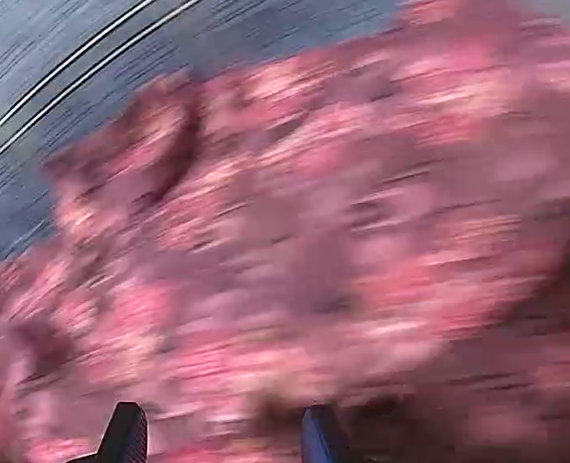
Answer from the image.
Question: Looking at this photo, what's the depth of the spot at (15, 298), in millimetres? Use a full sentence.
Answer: In this image, the depth of the spot at (15, 298) is roughly 325 mm.

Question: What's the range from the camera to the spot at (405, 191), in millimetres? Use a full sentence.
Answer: Relative to the camera, the spot at (405, 191) sits at a depth of 189 mm.

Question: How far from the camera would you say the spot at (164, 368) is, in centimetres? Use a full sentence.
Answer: The z-distance from the camera to the spot at (164, 368) is 20.3 cm.

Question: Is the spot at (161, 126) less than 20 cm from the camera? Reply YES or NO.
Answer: NO

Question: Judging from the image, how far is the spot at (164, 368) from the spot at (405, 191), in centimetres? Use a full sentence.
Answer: Taking depth into account, the spot at (164, 368) and the spot at (405, 191) are 12.2 cm apart.

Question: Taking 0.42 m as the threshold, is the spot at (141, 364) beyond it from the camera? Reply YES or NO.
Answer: NO

